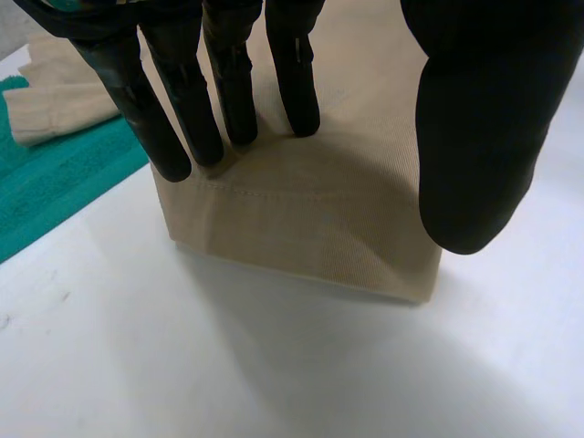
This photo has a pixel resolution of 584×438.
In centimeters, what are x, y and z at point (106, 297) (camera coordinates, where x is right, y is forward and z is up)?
(-9.8, 18.7, -4.0)

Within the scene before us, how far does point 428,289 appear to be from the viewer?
156 mm

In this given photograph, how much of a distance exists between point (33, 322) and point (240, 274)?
11.5 cm

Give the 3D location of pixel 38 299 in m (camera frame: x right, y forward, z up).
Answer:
(-0.140, 0.196, -0.043)

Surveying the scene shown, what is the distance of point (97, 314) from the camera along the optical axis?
18.3cm

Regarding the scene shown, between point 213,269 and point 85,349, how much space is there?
73 millimetres

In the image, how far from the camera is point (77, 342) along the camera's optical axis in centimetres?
17.7

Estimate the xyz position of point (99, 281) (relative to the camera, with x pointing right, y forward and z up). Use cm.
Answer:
(-10.6, 19.4, -3.2)

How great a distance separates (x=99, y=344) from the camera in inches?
6.84

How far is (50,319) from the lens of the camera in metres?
0.187

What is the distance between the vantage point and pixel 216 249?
184 mm

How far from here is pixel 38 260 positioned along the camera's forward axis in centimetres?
21.2

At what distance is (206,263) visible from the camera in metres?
0.186

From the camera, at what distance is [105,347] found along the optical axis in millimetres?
172
